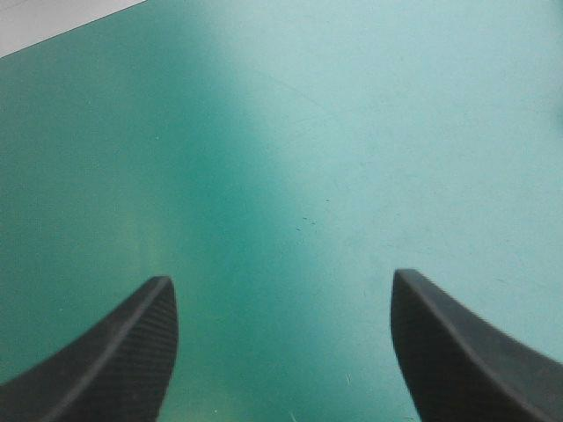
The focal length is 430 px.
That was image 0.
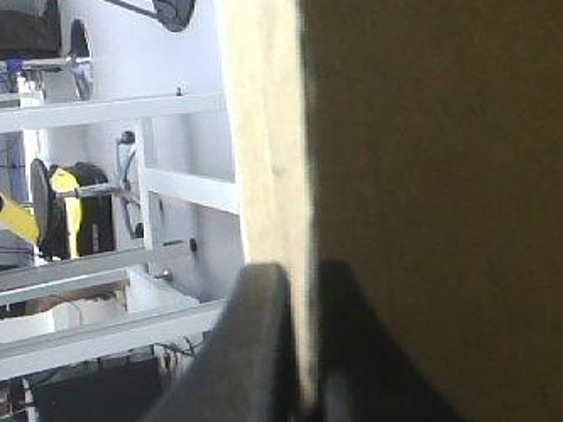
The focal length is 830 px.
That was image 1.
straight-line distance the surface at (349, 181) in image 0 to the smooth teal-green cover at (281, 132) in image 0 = 99 millimetres
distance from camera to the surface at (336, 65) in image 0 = 513 millimetres
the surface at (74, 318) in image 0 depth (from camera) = 432 millimetres
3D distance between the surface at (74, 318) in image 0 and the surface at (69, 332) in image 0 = 13 millimetres
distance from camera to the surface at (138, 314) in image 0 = 95 millimetres
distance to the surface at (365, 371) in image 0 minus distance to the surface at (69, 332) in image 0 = -71 millimetres
